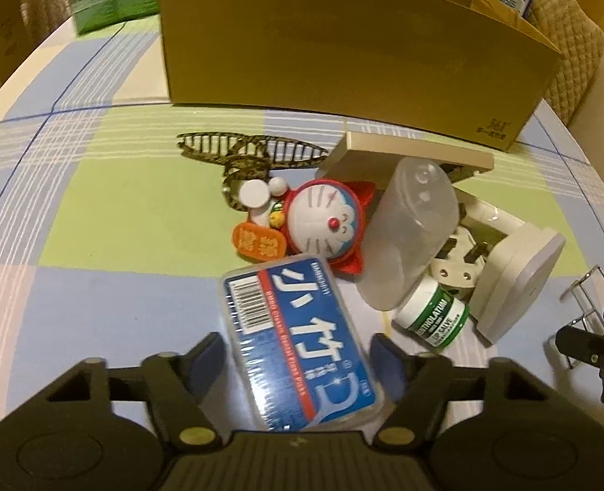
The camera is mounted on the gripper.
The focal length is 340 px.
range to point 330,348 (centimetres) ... 14.0
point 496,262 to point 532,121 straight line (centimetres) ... 34.0
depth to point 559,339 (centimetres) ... 16.6
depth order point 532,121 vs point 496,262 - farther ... point 532,121
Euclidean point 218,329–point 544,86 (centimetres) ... 32.7
